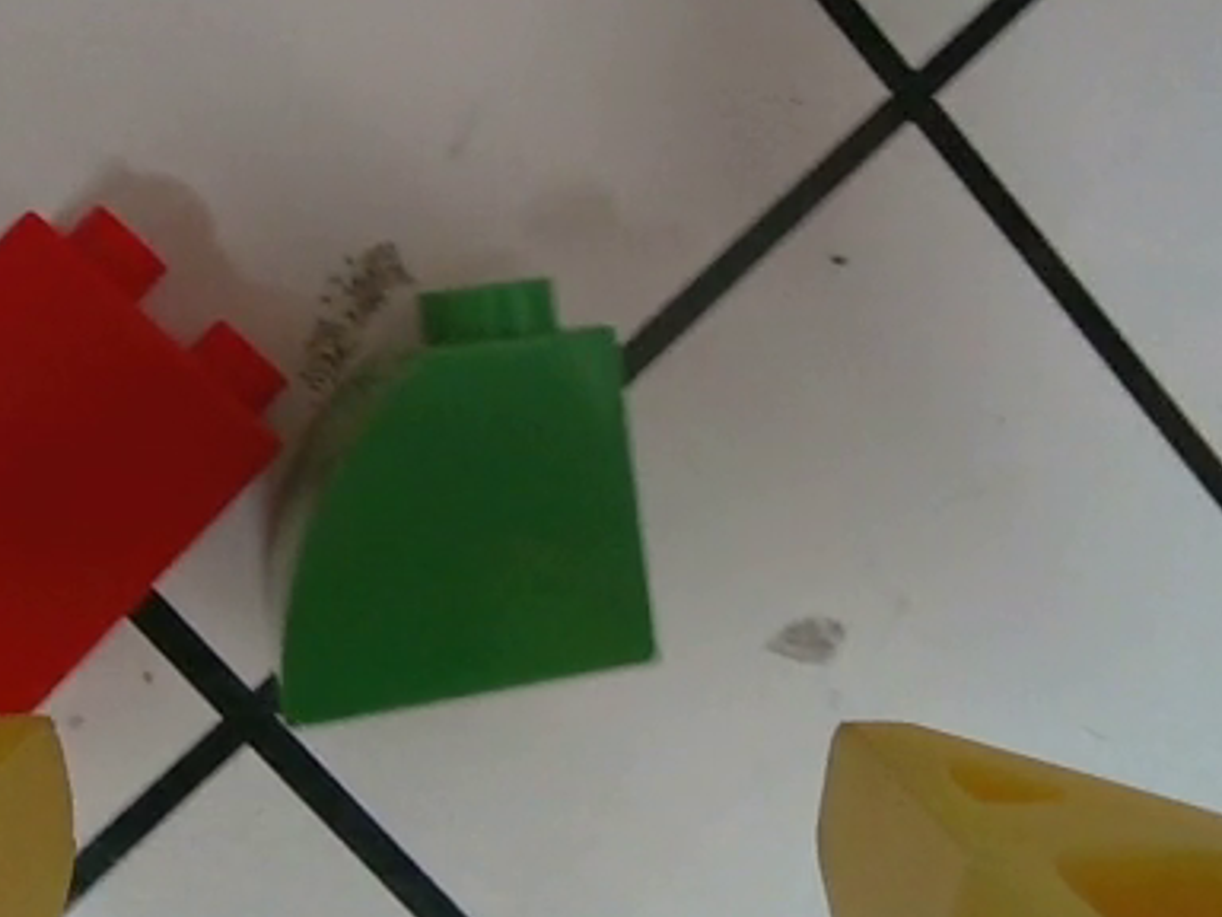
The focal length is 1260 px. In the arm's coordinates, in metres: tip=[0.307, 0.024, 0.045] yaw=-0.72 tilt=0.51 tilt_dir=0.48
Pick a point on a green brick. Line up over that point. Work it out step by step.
Green brick: pixel (466, 523)
Where the gripper would land: (418, 735)
Error right in the picture ≈ 0.005 m
Error up in the picture ≈ 0.017 m
Picture right, in the arm's axes = (cos(yaw), sin(yaw)) = (cos(-0.72), sin(-0.72)) = (0.752, -0.659)
Picture up, in the arm's axes = (-sin(yaw), cos(yaw)) = (0.659, 0.752)
Move = error right · picture right + error up · picture up = 0.005 · (0.752, -0.659) + 0.017 · (0.659, 0.752) = (0.015, 0.009) m
Target = tip + move = (0.307, 0.024) + (0.015, 0.009) = (0.322, 0.033) m
Length of the move = √(0.015² + 0.009²) = 0.017 m
Lined up to begin with (within 0.02 m)? 0.017 < 0.02, so yes
